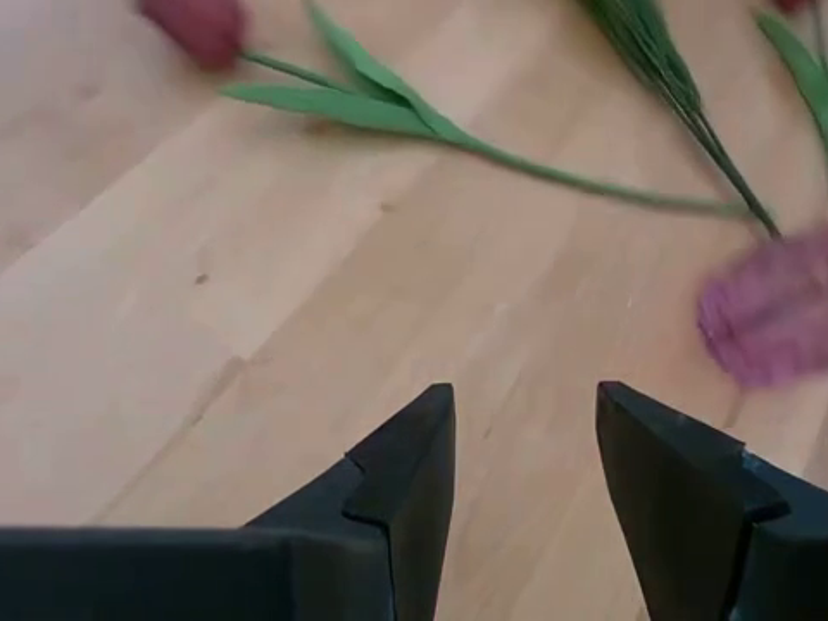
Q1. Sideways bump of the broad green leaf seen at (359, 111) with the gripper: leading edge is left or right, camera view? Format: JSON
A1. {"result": "left"}

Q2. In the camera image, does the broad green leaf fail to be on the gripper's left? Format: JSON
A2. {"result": "no"}

